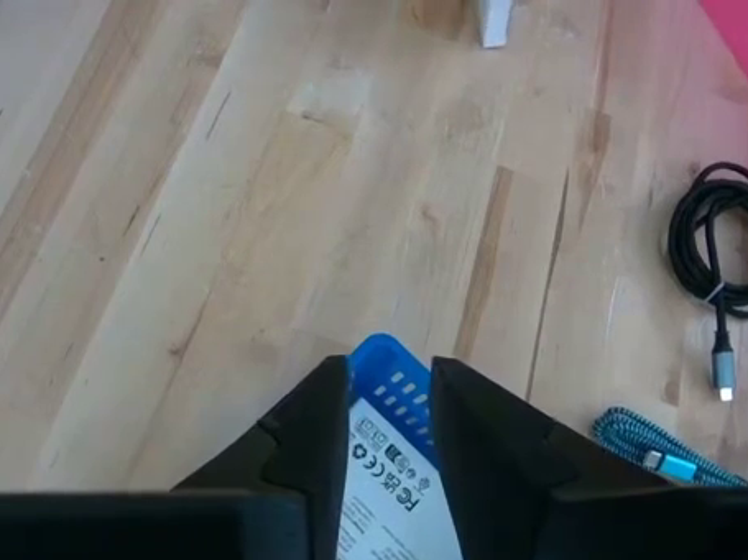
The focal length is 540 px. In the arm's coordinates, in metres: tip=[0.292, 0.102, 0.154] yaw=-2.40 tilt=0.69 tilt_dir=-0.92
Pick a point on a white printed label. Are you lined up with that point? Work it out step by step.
White printed label: at (392, 477)
Going straight down, the gripper lands at: (345, 432)
Gap right in the image ≈ 0.020 m
Gap up in the image ≈ -0.021 m
Image right, in the arm's axes = (cos(yaw), sin(yaw)) = (cos(-2.40), sin(-2.40)) = (-0.737, -0.675)
Image up, in the arm's axes = (-sin(yaw), cos(yaw)) = (0.675, -0.737)
Move = gap right × image right + gap up × image up = 0.020 × (-0.737, -0.675) + (-0.021) × (0.675, -0.737) = (-0.029, 0.002) m
New position = tip + move = (0.292, 0.102) + (-0.029, 0.002) = (0.263, 0.104) m
Length of the move = √((-0.029)² + 0.002²) = 0.029 m
Lined up (within 0.02 m)? 0.029 ≥ 0.02, so no
